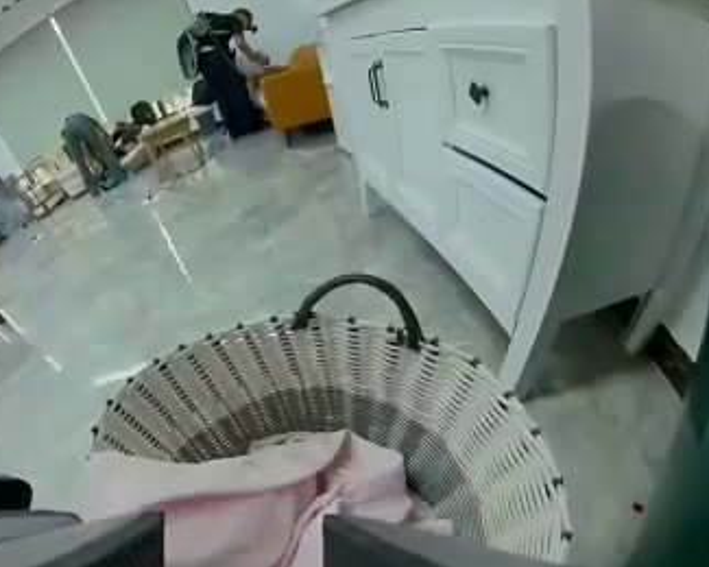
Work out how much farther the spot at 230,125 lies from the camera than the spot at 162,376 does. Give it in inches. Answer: 117.2 in
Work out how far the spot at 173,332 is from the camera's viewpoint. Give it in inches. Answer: 39.2 in
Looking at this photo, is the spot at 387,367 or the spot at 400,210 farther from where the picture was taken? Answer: the spot at 400,210
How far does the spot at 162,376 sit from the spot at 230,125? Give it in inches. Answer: 143.7 in
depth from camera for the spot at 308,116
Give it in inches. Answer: 94.3 in
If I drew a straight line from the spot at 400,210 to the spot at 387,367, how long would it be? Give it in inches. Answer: 29.3 in
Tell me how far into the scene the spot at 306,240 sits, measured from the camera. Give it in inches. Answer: 52.4 in
